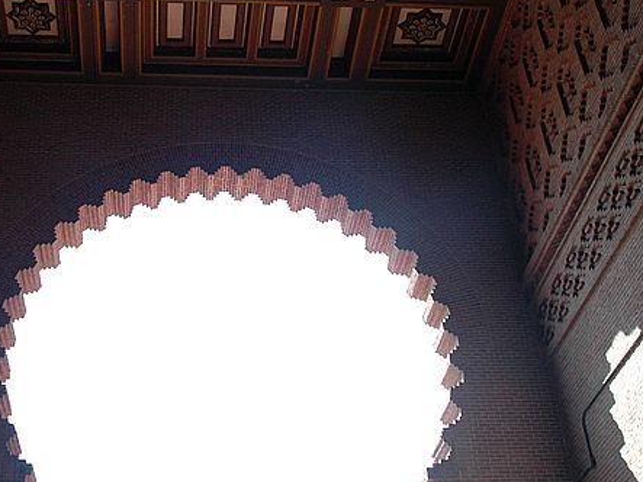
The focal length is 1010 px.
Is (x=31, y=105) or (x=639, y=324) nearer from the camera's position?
(x=639, y=324)

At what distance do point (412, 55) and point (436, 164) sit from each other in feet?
3.37

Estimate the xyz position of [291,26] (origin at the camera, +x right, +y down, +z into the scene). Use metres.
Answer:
(-0.26, -1.84, 8.63)

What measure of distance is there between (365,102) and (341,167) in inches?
30.7

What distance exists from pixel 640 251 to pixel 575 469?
1.76 metres

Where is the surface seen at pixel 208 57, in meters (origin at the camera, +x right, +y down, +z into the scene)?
(-0.98, -1.60, 8.71)

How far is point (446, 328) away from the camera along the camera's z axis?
7.84 meters

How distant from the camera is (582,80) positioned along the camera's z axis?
7.26m

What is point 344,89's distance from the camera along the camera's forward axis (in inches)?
355

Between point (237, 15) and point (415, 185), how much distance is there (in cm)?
207

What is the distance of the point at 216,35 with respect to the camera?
8.63 metres

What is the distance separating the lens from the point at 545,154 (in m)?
7.87

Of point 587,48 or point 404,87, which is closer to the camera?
point 587,48

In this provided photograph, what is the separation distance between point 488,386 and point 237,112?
3.10 m

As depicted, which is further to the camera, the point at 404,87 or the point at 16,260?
the point at 404,87

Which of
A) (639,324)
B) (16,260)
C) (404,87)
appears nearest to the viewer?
(639,324)

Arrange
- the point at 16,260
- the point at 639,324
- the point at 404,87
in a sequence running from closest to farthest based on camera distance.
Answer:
the point at 639,324, the point at 16,260, the point at 404,87

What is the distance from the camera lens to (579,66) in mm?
7314

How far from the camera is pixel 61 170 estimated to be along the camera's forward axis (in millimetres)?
8137

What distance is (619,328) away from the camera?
666 cm

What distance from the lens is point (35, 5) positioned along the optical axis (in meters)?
8.07

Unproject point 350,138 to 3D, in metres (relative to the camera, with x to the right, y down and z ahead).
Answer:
(0.24, -0.88, 8.73)

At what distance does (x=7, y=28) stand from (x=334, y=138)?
116 inches
